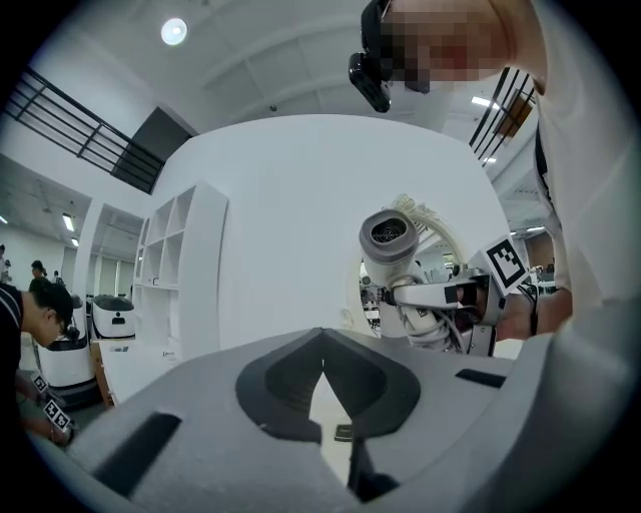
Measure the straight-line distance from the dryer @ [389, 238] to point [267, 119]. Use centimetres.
About 170.1 cm, straight-line.
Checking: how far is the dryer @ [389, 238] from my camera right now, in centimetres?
Looks like 16.2 cm.
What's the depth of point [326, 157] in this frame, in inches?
Point [326, 157] sits about 32.5 in away.
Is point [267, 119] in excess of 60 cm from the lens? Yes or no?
yes
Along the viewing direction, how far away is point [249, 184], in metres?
Its depth is about 0.940 m.
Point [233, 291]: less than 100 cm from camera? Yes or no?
yes
